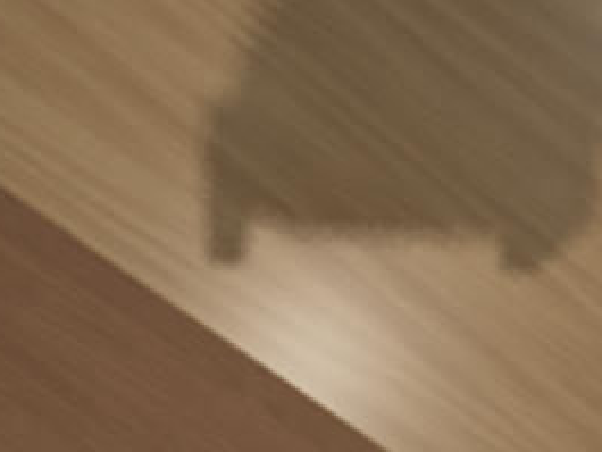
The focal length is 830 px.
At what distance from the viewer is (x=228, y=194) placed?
0.246m

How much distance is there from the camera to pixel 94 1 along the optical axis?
237 millimetres

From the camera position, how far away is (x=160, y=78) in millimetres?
240

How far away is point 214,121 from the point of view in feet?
0.792

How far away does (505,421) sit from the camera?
253 mm

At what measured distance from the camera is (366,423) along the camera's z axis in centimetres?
25.7

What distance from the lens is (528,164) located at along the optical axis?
23.5 cm
